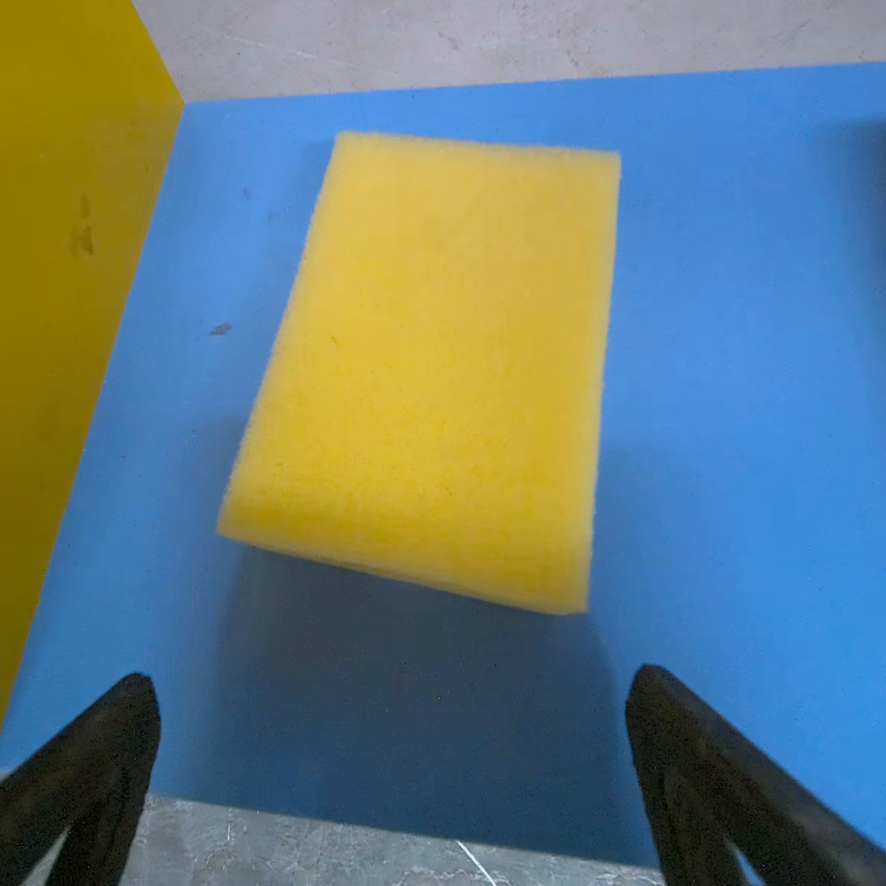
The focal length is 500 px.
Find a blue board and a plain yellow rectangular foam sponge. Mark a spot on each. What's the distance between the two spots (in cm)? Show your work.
Blue board: pixel (803, 570), depth ≈ 10.8 cm
Plain yellow rectangular foam sponge: pixel (419, 459), depth ≈ 9.7 cm
Gap in the image plane ≈ 8.8 cm
Depth gap = 10.8 − 9.7 = 1.1 cm
Distance = √(gap in the image plane² + depth gap²) = √(8.8² + 1.1²) = 8.9 cm
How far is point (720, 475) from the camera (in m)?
0.117
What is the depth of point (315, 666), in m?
0.113
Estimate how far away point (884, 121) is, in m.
0.145
